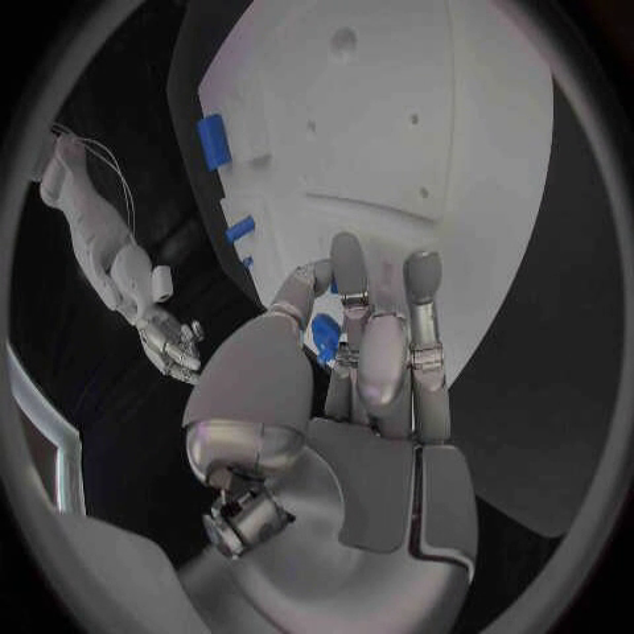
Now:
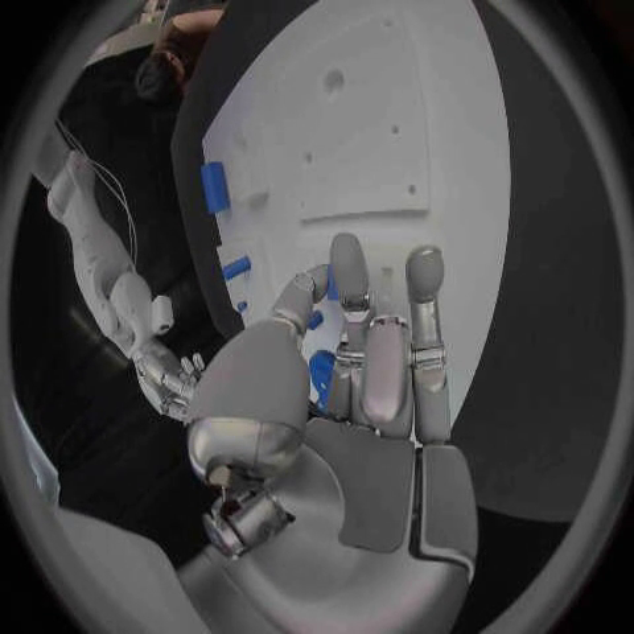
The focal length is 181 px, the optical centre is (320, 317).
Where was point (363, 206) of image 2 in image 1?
[370, 195]
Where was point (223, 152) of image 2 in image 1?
[222, 105]
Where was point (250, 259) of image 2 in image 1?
[254, 219]
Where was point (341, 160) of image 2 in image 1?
[349, 138]
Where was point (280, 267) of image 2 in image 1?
[284, 231]
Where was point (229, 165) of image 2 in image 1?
[228, 119]
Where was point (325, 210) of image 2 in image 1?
[330, 188]
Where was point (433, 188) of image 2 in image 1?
[450, 196]
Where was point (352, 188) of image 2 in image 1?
[359, 172]
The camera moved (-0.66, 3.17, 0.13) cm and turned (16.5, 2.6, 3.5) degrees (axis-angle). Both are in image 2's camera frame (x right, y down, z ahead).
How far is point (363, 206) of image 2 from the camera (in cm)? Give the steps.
In image 1: (370, 195)
Lens distortion: too large to triangulate
Depth by eye ≈ 12.1 cm
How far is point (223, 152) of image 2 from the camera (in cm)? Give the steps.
In image 1: (222, 105)
Lens distortion: too large to triangulate
Depth by eye ≈ 19.7 cm
